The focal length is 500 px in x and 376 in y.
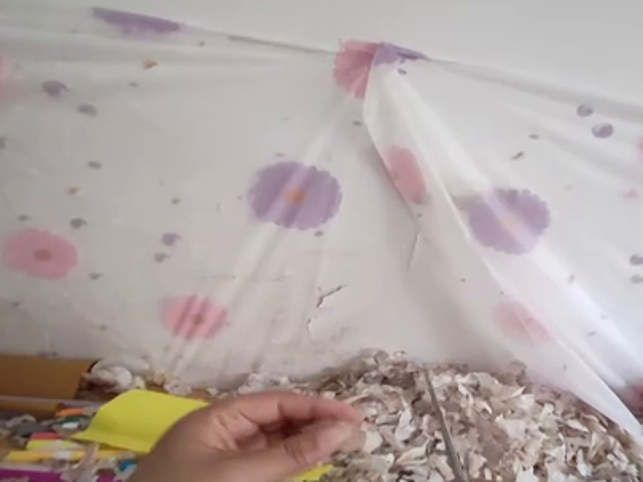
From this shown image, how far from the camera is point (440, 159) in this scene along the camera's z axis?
1.563 ft

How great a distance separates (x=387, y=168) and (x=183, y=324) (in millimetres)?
335

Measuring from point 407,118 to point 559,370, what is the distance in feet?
1.20

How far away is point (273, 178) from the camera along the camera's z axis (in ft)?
1.72

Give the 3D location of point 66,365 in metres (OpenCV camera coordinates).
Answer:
(-0.285, 0.192, 0.628)

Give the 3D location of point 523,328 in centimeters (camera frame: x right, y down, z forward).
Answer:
(20.4, 11.6, 46.7)

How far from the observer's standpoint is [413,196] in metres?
0.50

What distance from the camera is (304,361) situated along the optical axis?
24.13 inches

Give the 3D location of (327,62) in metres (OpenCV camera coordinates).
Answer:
(0.010, -0.215, 0.471)

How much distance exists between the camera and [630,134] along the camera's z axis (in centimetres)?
45.5

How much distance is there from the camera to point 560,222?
50.1 cm

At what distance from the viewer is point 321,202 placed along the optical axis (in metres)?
0.52

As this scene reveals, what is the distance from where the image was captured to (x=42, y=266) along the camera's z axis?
60.9cm

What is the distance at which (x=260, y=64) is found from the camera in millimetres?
482

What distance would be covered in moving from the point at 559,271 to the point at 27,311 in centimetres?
61.2
